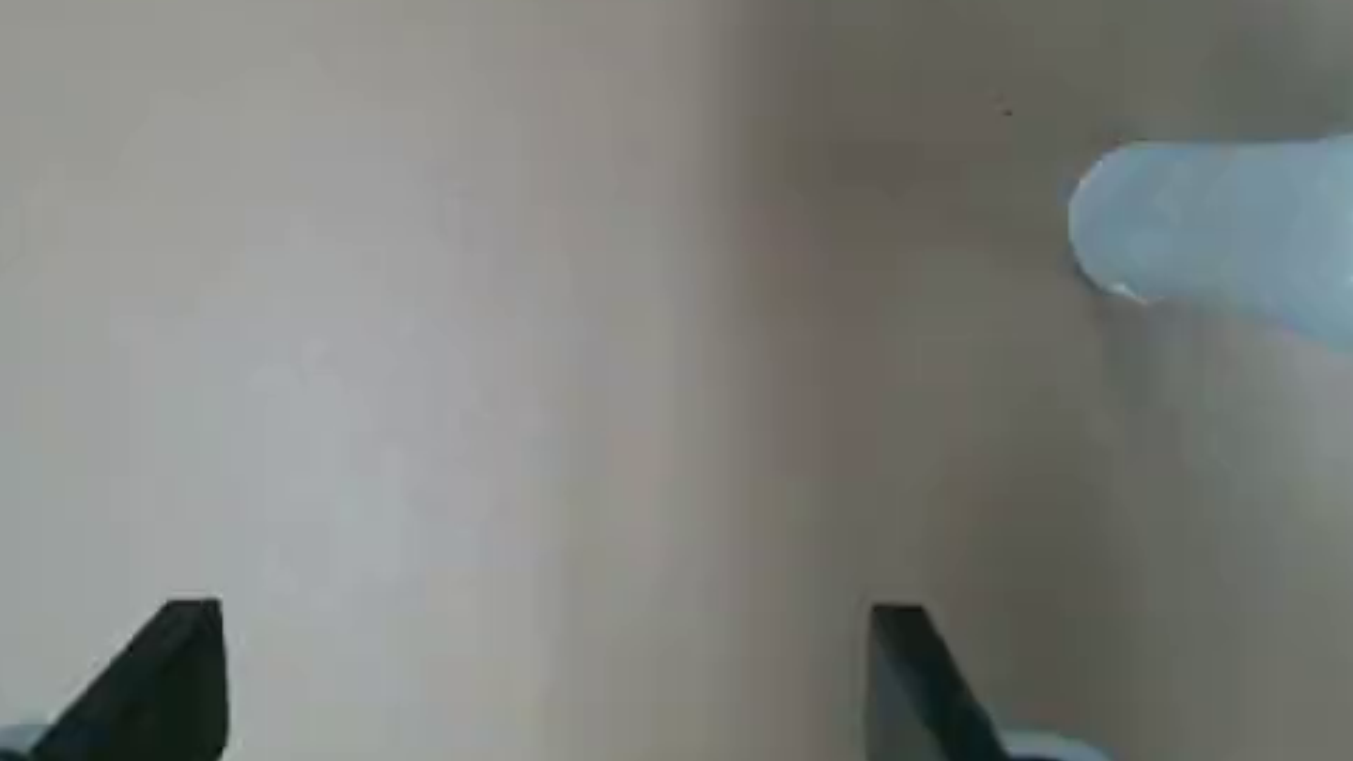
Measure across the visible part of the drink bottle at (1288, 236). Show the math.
Real span ≈ 7.7 cm
Edges: (1288, 142), (1288, 328)
Span in the image = 328 - 142 = 186 px
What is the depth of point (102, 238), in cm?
59.1
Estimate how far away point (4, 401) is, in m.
0.60
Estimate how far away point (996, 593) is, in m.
0.62
